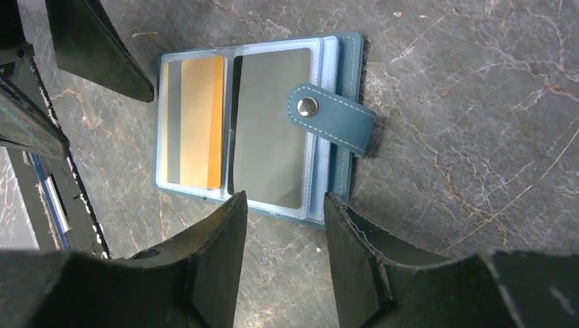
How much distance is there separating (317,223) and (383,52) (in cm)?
9.4

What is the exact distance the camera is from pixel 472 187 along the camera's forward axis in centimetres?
12.9

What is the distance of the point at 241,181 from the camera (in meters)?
0.178

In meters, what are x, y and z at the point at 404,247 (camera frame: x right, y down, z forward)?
(0.031, 0.022, 0.079)

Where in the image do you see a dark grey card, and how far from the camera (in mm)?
(270, 126), 166 mm

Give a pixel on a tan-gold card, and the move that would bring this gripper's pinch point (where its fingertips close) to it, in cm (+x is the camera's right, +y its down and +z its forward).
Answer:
(194, 123), offset (-6.1, -4.5, 4.8)

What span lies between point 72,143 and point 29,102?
19.5cm

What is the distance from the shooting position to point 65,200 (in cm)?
31.4

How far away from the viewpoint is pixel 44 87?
0.332 meters

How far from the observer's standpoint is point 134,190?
25.2cm

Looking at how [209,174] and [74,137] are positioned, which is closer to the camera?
[209,174]

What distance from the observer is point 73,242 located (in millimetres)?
308

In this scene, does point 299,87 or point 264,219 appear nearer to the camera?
point 299,87

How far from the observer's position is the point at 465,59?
129 millimetres

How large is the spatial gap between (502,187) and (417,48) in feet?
0.237

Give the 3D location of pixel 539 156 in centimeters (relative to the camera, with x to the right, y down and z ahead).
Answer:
(10.1, -0.4, 11.7)

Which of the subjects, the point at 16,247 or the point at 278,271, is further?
the point at 16,247

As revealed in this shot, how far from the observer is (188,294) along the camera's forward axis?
6.0 cm

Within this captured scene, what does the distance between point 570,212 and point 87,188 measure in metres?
0.356
